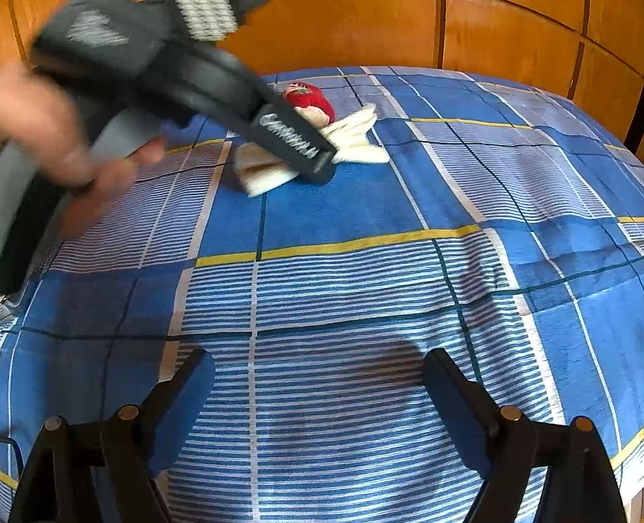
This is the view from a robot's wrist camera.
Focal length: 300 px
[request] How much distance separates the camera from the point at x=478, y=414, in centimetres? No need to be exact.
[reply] 7 cm
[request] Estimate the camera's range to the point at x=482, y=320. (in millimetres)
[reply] 120 mm
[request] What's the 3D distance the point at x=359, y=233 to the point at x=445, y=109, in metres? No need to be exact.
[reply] 0.22 m
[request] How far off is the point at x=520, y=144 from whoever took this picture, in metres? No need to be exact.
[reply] 0.23 m
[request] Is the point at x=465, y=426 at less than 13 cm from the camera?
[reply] Yes
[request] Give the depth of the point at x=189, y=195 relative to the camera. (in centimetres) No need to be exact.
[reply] 20 cm
